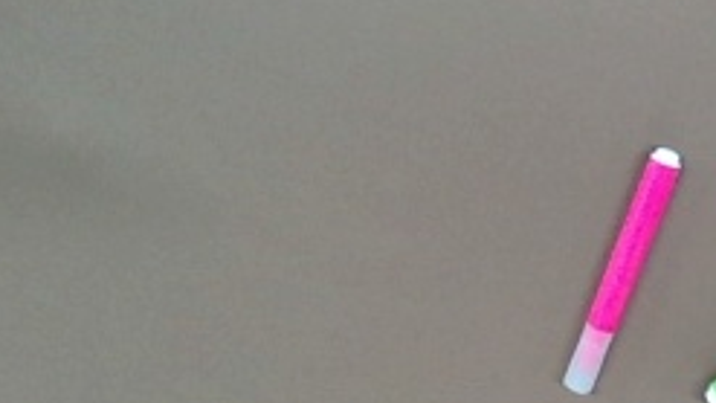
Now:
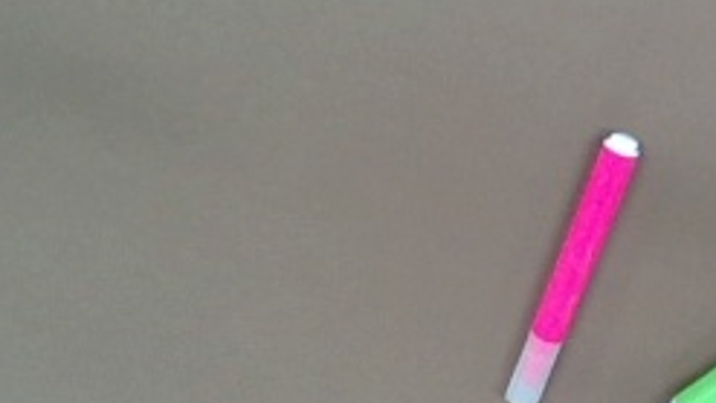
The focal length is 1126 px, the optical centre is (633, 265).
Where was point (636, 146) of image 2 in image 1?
[678, 159]
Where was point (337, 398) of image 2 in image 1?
[415, 385]
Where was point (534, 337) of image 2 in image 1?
[590, 328]
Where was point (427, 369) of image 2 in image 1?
[494, 358]
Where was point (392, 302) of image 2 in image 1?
[466, 298]
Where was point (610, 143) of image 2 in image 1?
[656, 156]
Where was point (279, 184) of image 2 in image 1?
[372, 193]
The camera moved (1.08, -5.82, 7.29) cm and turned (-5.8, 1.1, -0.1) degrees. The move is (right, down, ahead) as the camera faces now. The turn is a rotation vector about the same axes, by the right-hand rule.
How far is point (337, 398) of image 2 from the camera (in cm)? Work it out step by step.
Same point in image 1: (415, 385)
Lens distortion: small
Without the rotation = (415, 385) rotated by (5.8, -1.1, 0.1) degrees = (394, 270)
Disparity in y = 270 - 398 = -128 px
Pixels from centre = 270 - 265 = 5 px
Depth = (focal length * move down - pixels from centre * move ahead) / disparity = (1126 * (-5.82) - 5 * 7.29) / (-128) = (-6553.32 - 36.45) / (-128) = -6589.77 / (-128) = 51.5 cm
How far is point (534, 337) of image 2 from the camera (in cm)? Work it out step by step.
Same point in image 1: (590, 328)
Lens distortion: small
Without the rotation = (590, 328) rotated by (5.8, -1.1, 0.1) degrees = (568, 214)
Disparity in y = 214 - 337 = -123 px
Pixels from centre = 214 - 265 = -51 px
Depth = (focal length * move down - pixels from centre * move ahead) / disparity = (1126 * (-5.82) - (-51) * 7.29) / (-123) = (-6553.32 - (-371.79)) / (-123) = -6181.53 / (-123) = 50.3 cm
